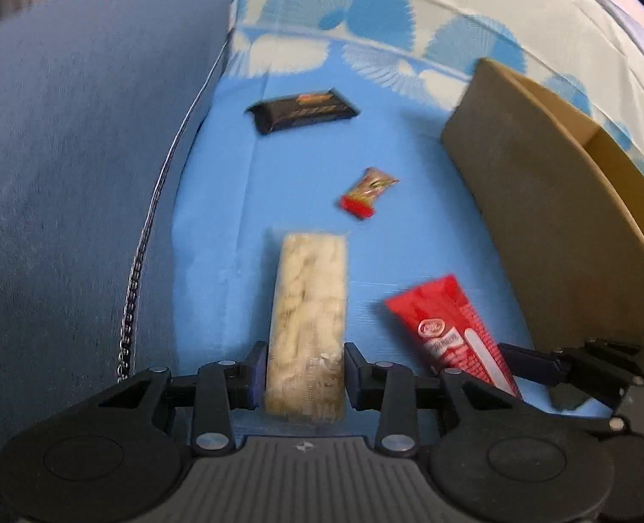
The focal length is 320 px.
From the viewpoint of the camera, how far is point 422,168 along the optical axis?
311 millimetres

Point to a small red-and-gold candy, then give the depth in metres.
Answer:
(368,191), 0.252 metres

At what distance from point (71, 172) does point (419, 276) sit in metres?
0.219

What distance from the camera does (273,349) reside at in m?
0.127

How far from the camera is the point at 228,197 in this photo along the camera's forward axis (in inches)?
9.13

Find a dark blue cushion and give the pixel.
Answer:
(73, 169)

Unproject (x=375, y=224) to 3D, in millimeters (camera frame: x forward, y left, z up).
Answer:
(245, -42, 29)

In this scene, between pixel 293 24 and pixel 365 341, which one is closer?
pixel 365 341

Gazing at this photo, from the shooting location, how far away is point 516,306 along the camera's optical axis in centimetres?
23.1

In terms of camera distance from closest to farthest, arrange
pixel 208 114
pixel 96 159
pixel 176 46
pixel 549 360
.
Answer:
pixel 96 159 < pixel 549 360 < pixel 176 46 < pixel 208 114

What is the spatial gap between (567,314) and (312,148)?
0.264 meters

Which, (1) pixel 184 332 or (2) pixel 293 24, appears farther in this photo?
(2) pixel 293 24

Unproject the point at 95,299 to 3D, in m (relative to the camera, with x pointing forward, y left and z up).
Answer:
(0.106, 0.094, -0.015)

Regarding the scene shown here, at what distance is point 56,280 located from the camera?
8.2 centimetres

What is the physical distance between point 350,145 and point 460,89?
1.229ft

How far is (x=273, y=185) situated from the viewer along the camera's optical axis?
9.81 inches

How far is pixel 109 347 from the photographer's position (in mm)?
109

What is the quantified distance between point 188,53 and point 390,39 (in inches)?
15.87

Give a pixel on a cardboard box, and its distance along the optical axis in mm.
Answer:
(541, 211), 212 mm

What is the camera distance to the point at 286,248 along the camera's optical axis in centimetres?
15.5

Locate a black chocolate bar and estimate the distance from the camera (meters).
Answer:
(303,109), 0.301 meters
